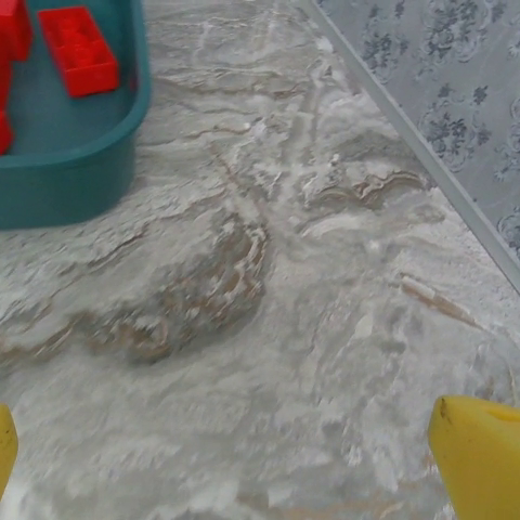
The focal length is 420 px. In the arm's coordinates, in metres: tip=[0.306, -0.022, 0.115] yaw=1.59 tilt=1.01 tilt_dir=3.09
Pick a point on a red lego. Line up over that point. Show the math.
Red lego: at (82, 56)
Spot straight below the gripper: (195, 470)
Gap right in the image ≈ -0.079 m
Gap up in the image ≈ 0.234 m
Image right, in the arm's axes = (cos(yaw), sin(yaw)) = (cos(1.59), sin(1.59)) = (-0.019, 1.000)
Image up, in the arm's axes = (-sin(yaw), cos(yaw)) = (-1.000, -0.019)
Move = gap right × image right + gap up × image up = -0.079 × (-0.019, 1.000) + 0.234 × (-1.000, -0.019) = (-0.232, -0.083) m
Target = tip + move = (0.306, -0.022) + (-0.232, -0.083) = (0.074, -0.105) m
Distance to move = √((-0.232)² + (-0.083)²) = 0.246 m
Already lined up (within 0.02 m)? 0.246 ≥ 0.02, so no
